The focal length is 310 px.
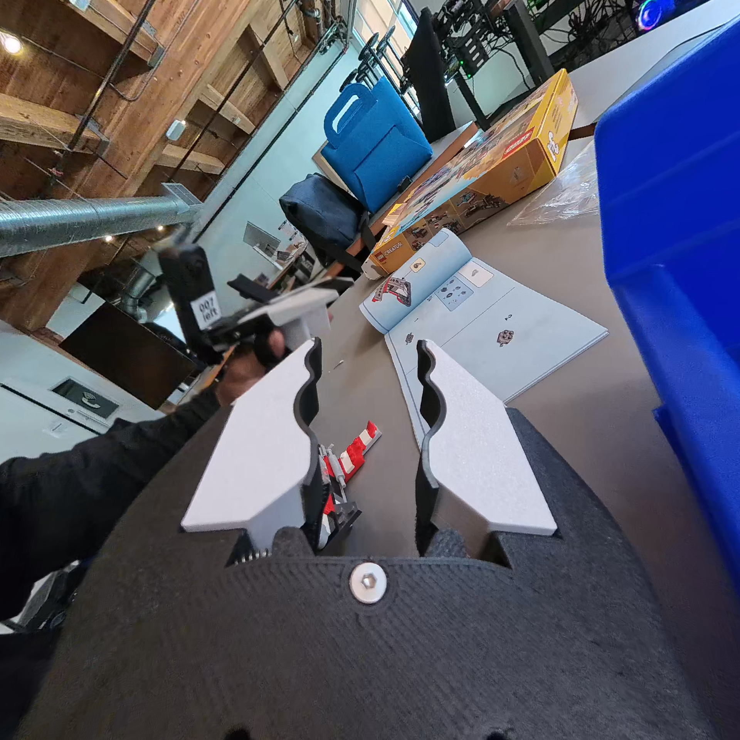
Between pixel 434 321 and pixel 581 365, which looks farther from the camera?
pixel 434 321

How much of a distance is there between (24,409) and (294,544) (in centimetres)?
620.1

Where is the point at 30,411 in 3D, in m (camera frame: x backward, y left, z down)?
(-4.195, 4.591, 0.560)

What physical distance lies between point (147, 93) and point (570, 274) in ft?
17.772

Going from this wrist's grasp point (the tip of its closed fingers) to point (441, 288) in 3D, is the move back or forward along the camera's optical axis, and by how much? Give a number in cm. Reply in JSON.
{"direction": "forward", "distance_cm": 17.7}

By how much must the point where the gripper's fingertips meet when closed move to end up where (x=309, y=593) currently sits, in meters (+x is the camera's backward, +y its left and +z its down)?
(0.104, 0.008, 0.050)

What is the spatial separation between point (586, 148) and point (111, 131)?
5.526 m

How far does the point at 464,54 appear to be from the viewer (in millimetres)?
1981

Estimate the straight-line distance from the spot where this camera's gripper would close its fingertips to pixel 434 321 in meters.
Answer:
0.165

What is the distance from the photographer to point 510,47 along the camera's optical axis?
2.597 meters

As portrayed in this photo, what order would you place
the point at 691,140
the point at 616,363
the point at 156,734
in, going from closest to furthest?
the point at 156,734 < the point at 691,140 < the point at 616,363

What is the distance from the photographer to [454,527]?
6.8 cm

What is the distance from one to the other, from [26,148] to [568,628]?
17.762 feet

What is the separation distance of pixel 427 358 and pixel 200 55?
5296 mm

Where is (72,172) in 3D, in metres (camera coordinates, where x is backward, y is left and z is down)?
(-3.862, 3.698, -2.457)

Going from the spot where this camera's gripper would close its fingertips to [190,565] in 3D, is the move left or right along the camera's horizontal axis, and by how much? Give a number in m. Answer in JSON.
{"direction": "left", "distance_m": 0.031}

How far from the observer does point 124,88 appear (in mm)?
3579

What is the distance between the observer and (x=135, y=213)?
4.082 metres

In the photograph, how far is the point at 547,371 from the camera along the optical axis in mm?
176

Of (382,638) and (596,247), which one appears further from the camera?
(596,247)

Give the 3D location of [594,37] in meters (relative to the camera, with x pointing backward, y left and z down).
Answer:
(-1.922, -1.390, -2.055)

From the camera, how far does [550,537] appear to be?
6.2cm

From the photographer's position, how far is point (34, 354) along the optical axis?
4.745 m

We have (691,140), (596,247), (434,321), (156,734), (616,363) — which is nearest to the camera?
(156,734)

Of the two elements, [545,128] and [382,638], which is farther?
[545,128]

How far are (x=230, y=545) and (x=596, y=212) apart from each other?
305 millimetres

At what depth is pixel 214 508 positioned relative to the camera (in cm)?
6.5
